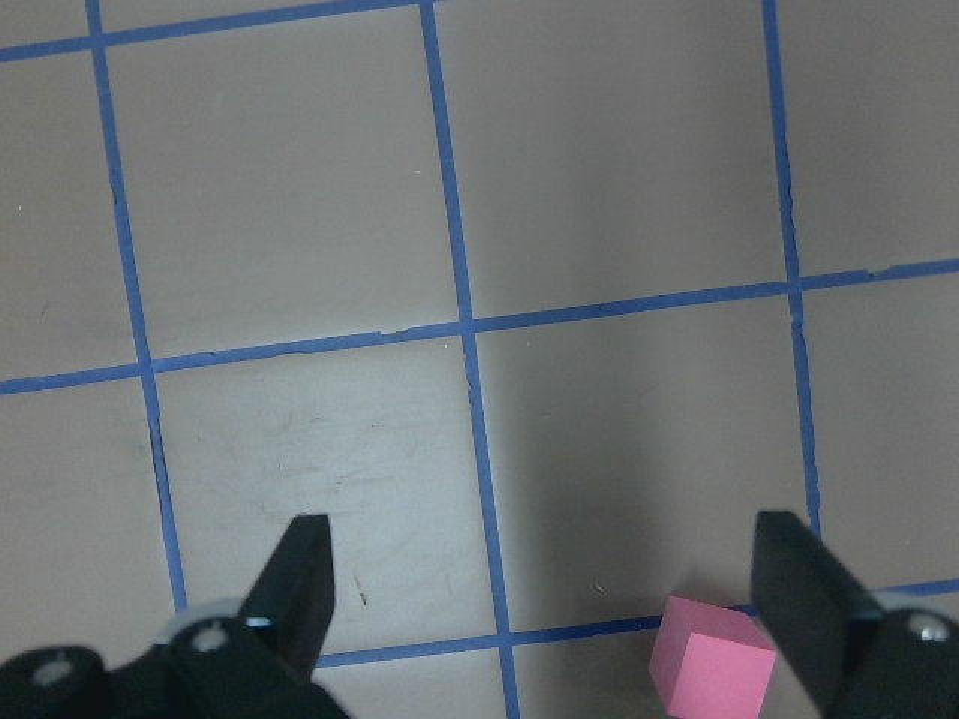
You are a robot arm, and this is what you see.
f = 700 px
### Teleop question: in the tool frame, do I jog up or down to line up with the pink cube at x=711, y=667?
down

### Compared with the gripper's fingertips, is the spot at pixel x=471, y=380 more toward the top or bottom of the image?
top

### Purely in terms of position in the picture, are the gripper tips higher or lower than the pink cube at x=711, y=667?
higher

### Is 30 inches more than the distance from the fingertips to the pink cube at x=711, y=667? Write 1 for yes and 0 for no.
1

